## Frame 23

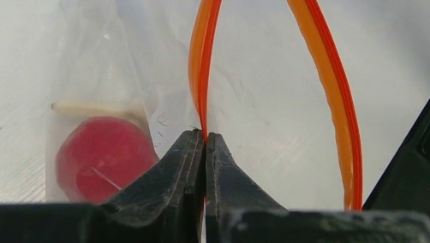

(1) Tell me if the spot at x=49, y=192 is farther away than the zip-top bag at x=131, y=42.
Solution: No.
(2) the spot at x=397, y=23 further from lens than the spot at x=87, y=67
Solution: Yes.
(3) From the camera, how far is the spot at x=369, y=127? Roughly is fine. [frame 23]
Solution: 454 millimeters.
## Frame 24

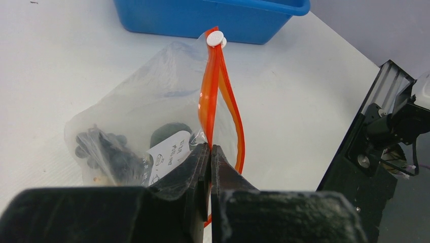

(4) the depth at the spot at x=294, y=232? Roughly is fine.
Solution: 30 millimeters.
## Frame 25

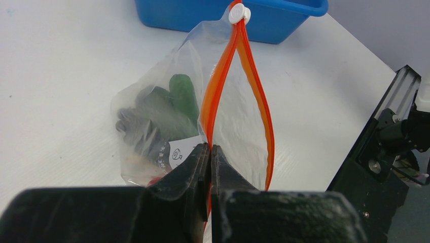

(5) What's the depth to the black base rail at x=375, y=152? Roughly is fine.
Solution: 470 millimeters.
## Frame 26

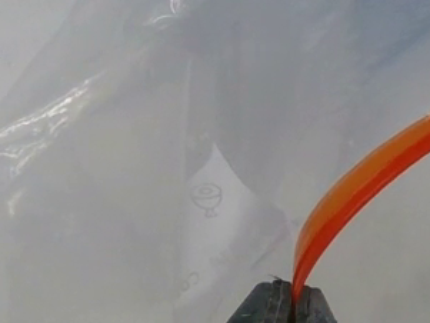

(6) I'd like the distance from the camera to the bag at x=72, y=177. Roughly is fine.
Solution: 365 millimeters.
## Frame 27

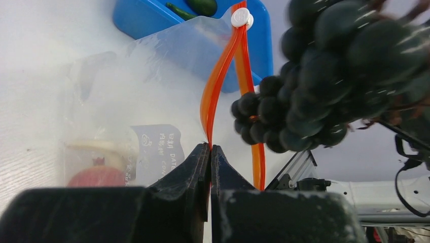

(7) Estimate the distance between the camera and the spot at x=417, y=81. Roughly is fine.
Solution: 107 millimeters.
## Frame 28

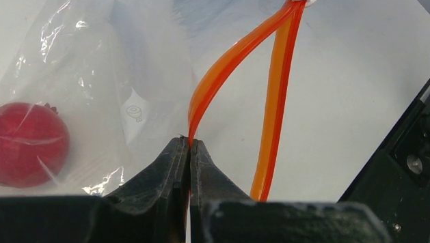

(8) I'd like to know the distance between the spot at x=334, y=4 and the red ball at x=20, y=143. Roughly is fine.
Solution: 517 millimeters.
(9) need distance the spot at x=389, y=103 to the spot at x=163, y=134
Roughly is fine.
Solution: 376 millimeters.
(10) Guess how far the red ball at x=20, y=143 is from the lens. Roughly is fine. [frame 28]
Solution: 282 millimeters.
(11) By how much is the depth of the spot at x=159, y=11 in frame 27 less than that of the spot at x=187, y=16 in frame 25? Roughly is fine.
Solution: 60 millimeters.
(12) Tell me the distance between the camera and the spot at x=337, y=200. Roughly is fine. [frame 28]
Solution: 402 millimeters.
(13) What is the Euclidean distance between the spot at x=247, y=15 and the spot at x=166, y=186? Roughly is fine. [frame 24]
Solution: 419 millimeters.
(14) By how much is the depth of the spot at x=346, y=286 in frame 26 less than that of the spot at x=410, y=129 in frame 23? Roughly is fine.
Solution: 130 millimeters.
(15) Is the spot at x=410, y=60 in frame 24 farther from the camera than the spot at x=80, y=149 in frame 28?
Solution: Yes.
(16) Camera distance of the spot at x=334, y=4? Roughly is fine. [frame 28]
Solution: 520 millimeters.
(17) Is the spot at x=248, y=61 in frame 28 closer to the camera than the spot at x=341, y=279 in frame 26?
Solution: No.
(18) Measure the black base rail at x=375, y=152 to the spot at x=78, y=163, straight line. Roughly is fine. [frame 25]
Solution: 565 millimeters.
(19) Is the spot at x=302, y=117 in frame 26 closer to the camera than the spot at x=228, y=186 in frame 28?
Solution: No.
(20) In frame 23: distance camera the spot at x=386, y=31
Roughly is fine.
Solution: 520 millimeters.
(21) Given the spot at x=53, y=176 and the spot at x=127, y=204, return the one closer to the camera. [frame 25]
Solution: The spot at x=127, y=204.
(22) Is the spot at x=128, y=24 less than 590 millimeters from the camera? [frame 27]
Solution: Yes.
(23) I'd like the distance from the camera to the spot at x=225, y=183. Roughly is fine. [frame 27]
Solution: 82 millimeters.
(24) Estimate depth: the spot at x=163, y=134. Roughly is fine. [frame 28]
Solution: 352 millimeters.
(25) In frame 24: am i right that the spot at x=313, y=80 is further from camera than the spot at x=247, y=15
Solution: Yes.
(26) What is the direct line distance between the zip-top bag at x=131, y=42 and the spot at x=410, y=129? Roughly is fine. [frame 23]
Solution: 365 millimeters.
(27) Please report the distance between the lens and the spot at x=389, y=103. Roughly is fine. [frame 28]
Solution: 495 millimeters.
